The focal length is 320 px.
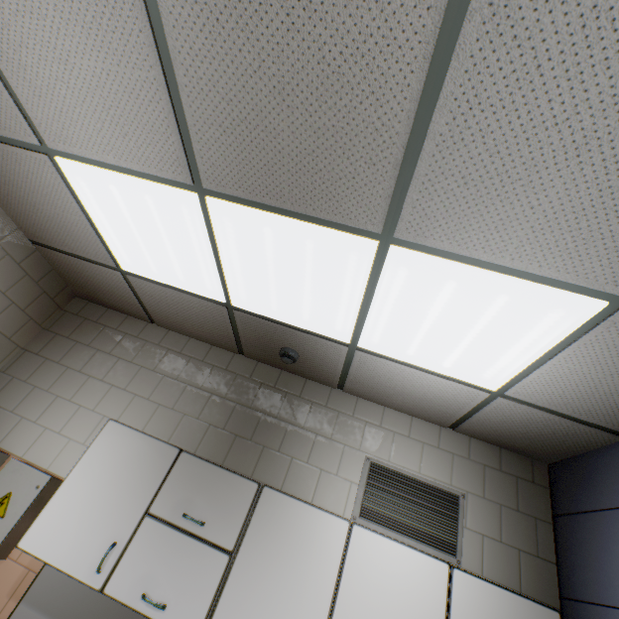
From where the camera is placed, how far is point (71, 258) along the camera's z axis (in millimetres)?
2774

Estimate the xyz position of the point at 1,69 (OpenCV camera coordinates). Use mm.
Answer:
(-1480, -1151, 1513)

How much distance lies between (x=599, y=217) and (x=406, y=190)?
669 mm

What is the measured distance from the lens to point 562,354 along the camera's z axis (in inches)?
65.9

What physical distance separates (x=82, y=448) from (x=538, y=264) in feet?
10.9

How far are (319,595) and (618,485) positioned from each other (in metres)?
1.93

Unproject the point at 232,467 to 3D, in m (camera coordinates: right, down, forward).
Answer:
(-0.61, 1.26, 2.51)

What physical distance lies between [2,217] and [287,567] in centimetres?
336

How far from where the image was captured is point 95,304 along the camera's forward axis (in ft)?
11.2

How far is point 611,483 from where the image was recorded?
2029mm

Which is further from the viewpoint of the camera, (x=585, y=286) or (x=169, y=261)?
(x=169, y=261)

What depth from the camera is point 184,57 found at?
119cm

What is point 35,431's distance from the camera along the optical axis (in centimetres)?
261

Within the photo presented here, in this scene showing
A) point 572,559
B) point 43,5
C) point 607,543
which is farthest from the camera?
point 572,559

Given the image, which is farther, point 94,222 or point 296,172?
point 94,222

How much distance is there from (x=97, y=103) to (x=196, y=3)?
29.5 inches

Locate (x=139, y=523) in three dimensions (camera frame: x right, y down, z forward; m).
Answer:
(-1.04, 1.30, 1.92)

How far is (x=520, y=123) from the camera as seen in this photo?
100 centimetres

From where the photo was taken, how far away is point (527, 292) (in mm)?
1458

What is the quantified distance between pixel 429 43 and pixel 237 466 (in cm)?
274

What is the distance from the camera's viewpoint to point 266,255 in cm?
187

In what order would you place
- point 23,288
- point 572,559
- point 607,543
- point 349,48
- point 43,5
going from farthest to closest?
point 23,288 → point 572,559 → point 607,543 → point 43,5 → point 349,48
